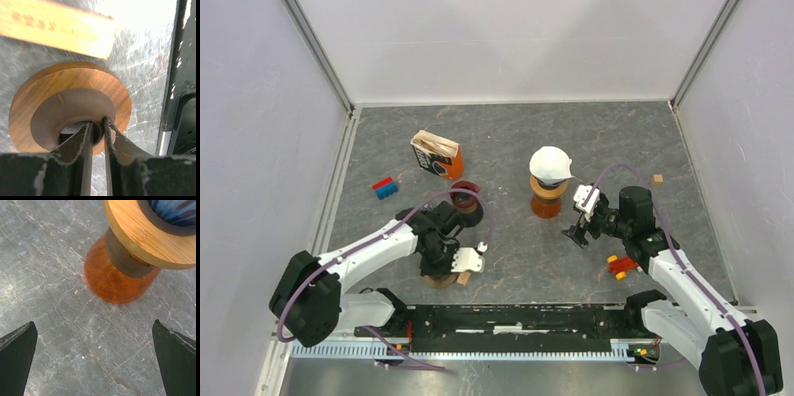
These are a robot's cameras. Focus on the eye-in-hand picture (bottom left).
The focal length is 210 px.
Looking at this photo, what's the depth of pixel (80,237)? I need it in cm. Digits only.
28.5

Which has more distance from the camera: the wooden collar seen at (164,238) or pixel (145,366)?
pixel (145,366)

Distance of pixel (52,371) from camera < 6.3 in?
no

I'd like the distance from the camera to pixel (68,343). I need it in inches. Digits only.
9.8

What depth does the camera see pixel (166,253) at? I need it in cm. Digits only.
13.8

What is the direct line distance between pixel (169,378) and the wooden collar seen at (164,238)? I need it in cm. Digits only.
8.7

